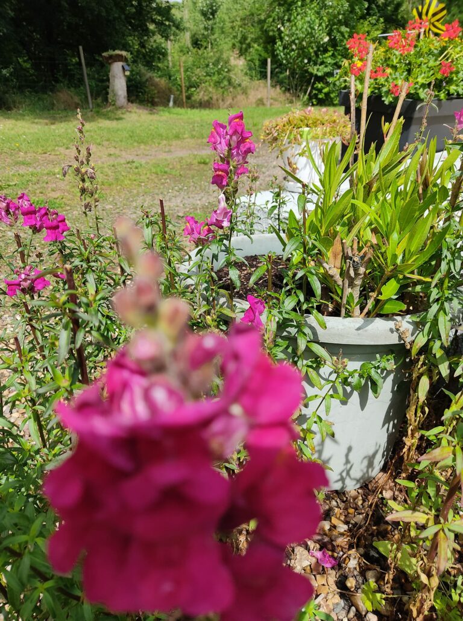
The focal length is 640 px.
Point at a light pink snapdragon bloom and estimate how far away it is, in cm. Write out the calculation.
Position in the image: (230, 149)
Edges: (225, 187), (235, 114)
Size in pixels = sqrt((235 - 225)^2 + (187 - 114)^2) = 74 px
True size: about 11.9 cm
Distance = focal length * true size / size in pixels = 640 * 11.9 / 74 = 102.9 cm
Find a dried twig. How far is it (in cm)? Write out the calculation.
Position in the image: (76, 324)
Edges: (67, 265), (85, 383)
Size in pixels = sqrt((85 - 67)^2 + (383 - 265)^2) = 119 px
True size: about 13.0 cm
Distance = focal length * true size / size in pixels = 640 * 13.0 / 119 = 69.9 cm
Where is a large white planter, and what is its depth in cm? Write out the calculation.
Position in the image: (362, 407)
Edges: (275, 236), (379, 471)
Size in pixels = sqrt((379 - 275)^2 + (471 - 236)^2) = 257 px
True size: about 44.9 cm
Distance = focal length * true size / size in pixels = 640 * 44.9 / 257 = 111.8 cm
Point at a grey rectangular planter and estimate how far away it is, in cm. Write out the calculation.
Position in the image: (409, 119)
Edges: (345, 113), (454, 121)
Size in pixels = sqrt((454 - 345)^2 + (121 - 113)^2) = 109 px
True size: about 39.2 cm
Distance = focal length * true size / size in pixels = 640 * 39.2 / 109 = 230.2 cm
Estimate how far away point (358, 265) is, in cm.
106.7
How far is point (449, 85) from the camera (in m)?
2.312
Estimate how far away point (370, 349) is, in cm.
104.0
